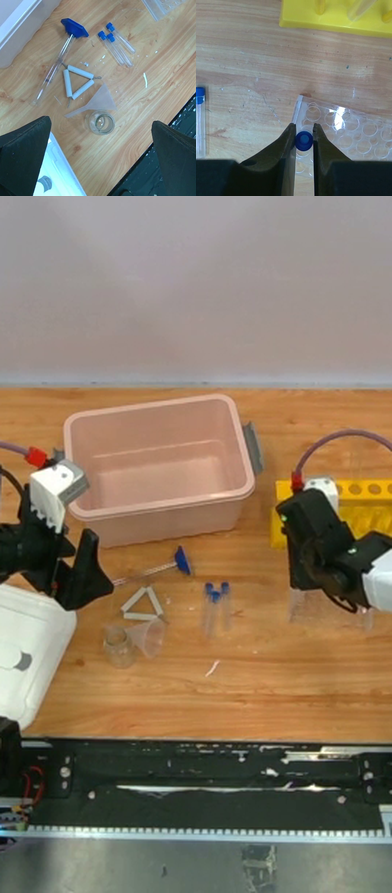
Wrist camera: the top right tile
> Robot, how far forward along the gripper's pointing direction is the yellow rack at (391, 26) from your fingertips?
That'd be 9.1 cm.
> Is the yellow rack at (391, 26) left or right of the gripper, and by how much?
Looks like 8.1 cm to the right.
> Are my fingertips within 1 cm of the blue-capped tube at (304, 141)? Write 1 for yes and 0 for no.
0
